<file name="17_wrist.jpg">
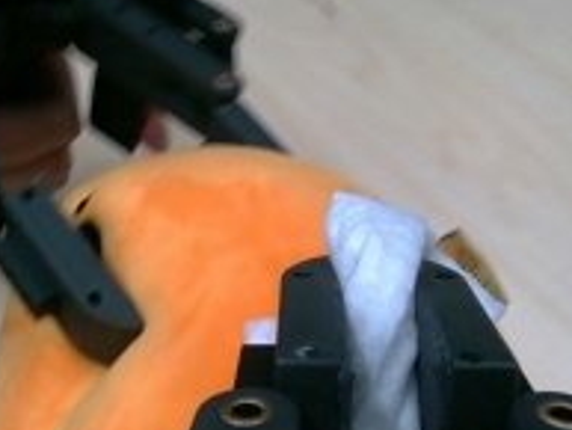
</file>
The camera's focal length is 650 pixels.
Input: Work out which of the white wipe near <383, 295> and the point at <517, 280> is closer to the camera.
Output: the white wipe near <383, 295>
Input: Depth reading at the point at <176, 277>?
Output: roughly 4.6 inches
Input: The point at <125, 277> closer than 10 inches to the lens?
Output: yes
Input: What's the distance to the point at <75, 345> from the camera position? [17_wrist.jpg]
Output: roughly 4.7 inches
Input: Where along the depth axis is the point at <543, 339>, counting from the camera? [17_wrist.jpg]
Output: roughly 8.4 inches
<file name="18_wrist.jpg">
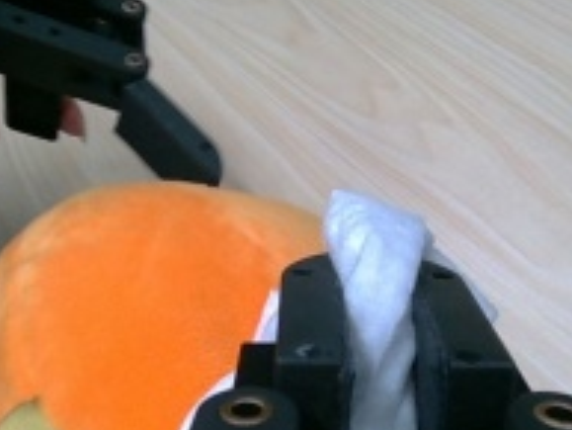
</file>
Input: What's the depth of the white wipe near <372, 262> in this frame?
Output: roughly 4.1 inches
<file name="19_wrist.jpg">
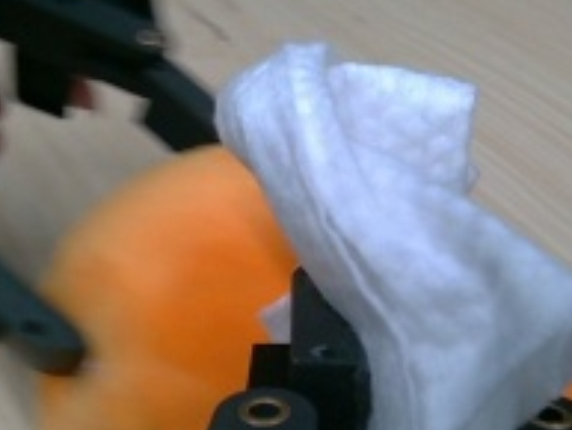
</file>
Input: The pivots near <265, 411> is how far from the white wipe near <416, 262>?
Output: roughly 0.9 inches
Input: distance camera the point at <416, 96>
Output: roughly 3.5 inches
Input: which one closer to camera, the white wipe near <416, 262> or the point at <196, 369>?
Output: the white wipe near <416, 262>
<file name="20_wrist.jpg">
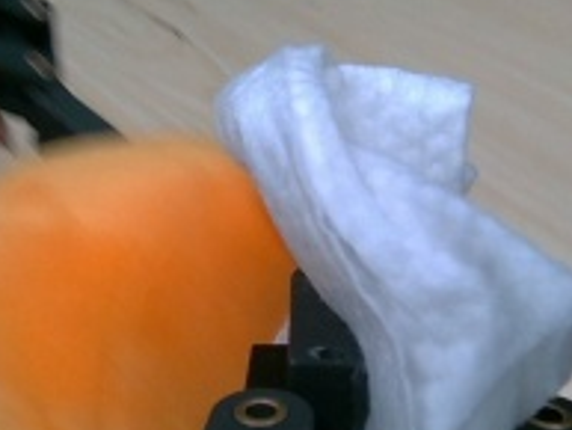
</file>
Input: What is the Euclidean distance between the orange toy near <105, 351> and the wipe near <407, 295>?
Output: roughly 2.6 inches
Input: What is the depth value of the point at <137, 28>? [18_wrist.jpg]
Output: roughly 8.4 inches
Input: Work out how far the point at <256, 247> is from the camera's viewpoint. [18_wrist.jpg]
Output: roughly 5.2 inches
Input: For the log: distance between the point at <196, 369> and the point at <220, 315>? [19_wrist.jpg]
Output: roughly 0.4 inches
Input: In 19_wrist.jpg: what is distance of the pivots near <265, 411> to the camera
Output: roughly 2.7 inches
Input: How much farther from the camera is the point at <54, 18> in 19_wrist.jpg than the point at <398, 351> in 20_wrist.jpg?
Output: 3.8 inches
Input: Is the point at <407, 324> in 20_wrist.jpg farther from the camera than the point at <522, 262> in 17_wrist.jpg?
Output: no
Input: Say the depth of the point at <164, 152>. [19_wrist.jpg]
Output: roughly 12.4 inches
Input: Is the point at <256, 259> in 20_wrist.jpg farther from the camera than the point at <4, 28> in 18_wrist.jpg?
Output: no
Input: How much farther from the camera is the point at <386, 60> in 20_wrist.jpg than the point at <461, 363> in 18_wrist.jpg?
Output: 11.1 inches
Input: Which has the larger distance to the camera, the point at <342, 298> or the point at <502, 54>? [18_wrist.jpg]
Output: the point at <502, 54>
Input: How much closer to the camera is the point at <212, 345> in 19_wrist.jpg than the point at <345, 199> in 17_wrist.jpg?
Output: 1.1 inches
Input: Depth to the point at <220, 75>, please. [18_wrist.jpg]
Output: roughly 13.9 inches
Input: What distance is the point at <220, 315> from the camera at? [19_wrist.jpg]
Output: roughly 4.0 inches
